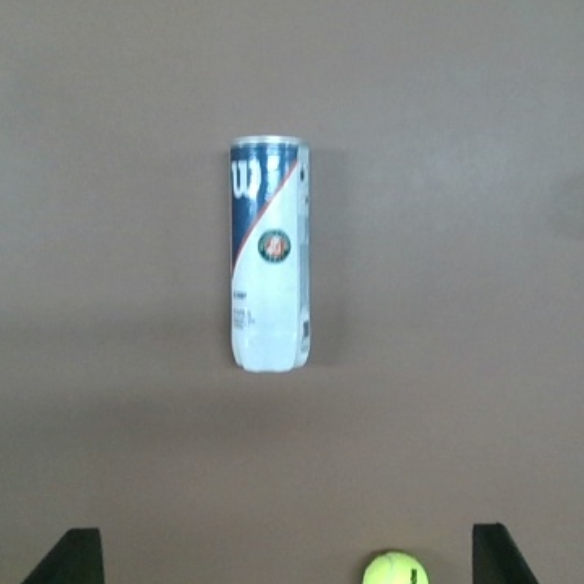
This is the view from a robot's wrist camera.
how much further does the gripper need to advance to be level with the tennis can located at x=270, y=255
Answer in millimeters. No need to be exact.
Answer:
~398 millimeters
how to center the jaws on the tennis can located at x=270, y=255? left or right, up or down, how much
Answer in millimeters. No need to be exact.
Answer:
38 millimeters to the left and 58 millimeters up
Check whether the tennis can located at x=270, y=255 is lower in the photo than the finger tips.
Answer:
no
